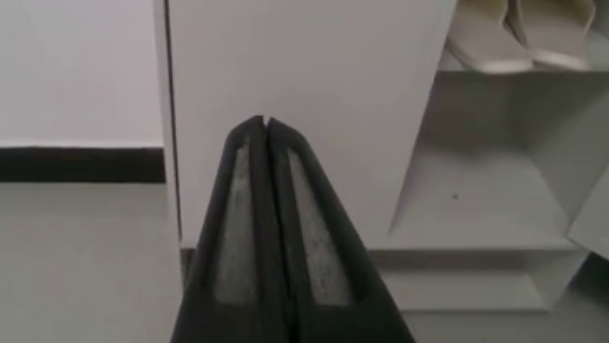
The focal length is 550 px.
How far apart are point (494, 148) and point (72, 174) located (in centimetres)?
69.2

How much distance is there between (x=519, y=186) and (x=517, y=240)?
3.98 inches

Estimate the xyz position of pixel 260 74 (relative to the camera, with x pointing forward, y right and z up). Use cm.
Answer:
(52.8, -4.4, 9.4)

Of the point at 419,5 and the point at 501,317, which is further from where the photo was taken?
the point at 501,317

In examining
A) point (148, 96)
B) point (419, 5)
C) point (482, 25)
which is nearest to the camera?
point (419, 5)

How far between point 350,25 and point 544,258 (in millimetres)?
524

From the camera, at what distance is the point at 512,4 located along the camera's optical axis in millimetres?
728

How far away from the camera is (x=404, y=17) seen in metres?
0.516

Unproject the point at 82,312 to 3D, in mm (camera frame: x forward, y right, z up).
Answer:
(768, -322, -205)

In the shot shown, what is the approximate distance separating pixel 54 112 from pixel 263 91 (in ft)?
1.567

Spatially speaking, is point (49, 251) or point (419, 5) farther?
point (49, 251)

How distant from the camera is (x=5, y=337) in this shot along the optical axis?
0.724 metres

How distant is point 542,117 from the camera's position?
858mm

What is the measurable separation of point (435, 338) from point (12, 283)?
0.629 metres

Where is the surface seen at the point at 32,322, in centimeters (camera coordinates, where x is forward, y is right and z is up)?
(74.6, -38.9, -21.7)

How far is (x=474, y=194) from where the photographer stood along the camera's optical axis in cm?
82.4

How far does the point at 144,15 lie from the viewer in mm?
761

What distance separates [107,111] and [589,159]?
69.0cm

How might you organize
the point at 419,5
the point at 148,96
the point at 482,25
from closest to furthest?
the point at 419,5, the point at 482,25, the point at 148,96

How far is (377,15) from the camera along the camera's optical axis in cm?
51.1

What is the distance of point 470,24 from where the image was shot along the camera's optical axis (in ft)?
2.234

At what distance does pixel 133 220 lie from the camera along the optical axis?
2.928 feet
